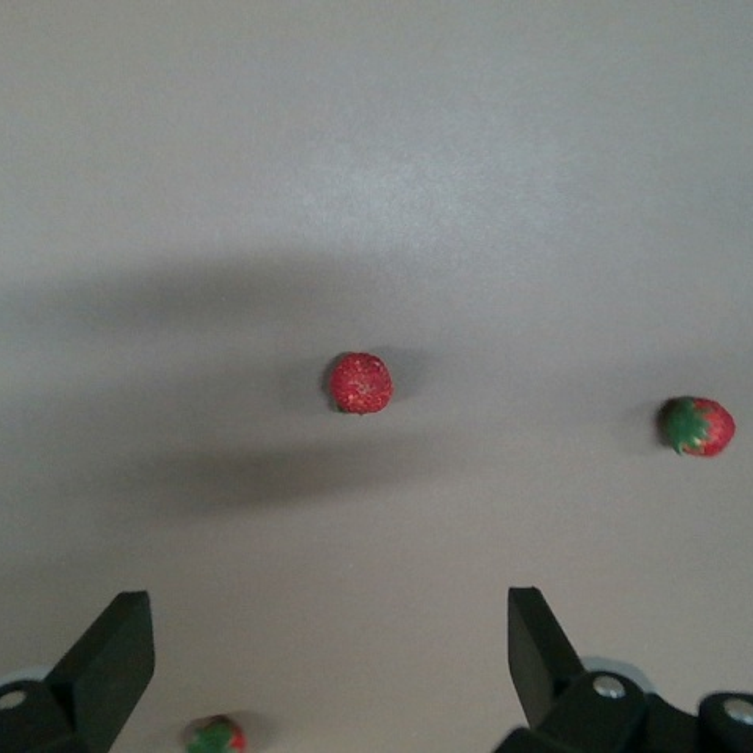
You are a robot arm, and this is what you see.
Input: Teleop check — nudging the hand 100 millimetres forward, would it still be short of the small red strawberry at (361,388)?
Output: Yep
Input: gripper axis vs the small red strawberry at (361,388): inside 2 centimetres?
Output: Nope
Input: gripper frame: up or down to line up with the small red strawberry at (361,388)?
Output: Up
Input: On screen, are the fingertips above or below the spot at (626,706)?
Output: Above
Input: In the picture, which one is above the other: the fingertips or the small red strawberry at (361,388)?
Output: The small red strawberry at (361,388)
